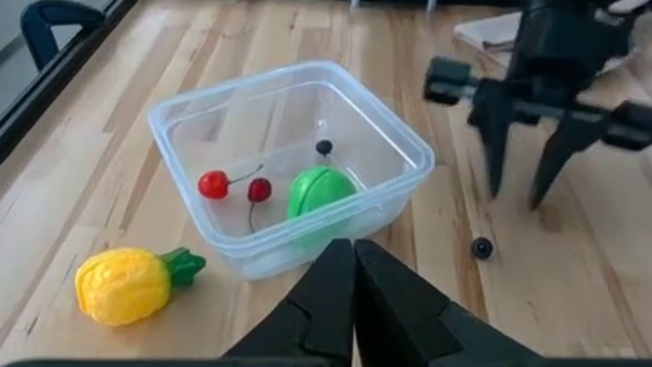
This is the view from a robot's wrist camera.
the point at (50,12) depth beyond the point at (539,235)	7.6 inches
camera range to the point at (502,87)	14.0 inches
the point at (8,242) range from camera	13.9 inches
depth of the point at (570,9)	13.3 inches
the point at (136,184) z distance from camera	15.8 inches
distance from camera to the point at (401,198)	12.9 inches
